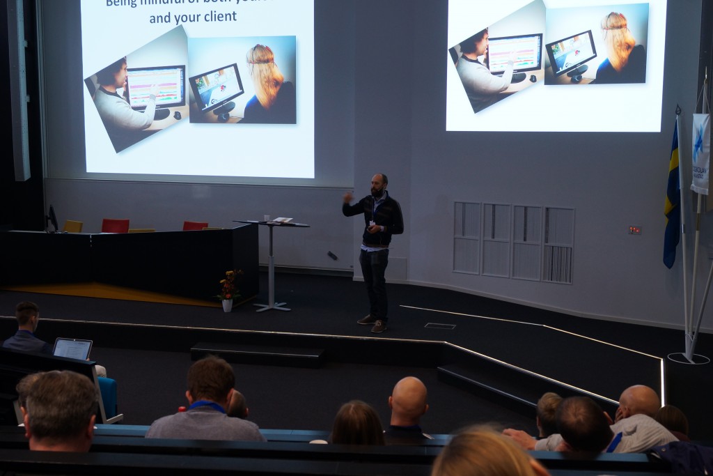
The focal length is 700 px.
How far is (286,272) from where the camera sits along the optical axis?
397 inches

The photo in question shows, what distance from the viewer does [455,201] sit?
879cm

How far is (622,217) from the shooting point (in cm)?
759

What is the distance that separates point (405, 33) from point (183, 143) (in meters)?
3.74

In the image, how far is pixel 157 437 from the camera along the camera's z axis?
2.75 m

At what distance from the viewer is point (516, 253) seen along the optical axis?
8.38m

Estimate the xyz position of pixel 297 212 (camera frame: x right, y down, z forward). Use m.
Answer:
(-0.84, -0.37, 9.98)

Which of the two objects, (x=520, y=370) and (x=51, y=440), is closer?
(x=51, y=440)

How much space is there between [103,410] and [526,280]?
219 inches

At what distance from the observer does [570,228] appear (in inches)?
312

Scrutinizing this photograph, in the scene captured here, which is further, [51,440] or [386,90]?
[386,90]

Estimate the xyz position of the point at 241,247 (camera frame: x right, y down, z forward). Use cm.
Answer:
(-127, 11, 773)

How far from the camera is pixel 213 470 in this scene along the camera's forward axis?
1.82 metres

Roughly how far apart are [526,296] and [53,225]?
585 cm

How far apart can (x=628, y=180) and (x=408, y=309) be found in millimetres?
2760

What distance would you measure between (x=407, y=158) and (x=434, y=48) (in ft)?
4.65

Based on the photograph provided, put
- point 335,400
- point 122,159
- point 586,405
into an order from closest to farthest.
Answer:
1. point 586,405
2. point 335,400
3. point 122,159

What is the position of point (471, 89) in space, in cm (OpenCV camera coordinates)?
(139, -180, 849)

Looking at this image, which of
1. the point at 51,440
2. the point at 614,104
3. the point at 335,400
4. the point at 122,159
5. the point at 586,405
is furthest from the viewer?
the point at 122,159

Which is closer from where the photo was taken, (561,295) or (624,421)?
(624,421)

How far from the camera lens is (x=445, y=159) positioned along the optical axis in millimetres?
8781

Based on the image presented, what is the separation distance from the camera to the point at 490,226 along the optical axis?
8531mm

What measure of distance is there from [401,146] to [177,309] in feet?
11.5
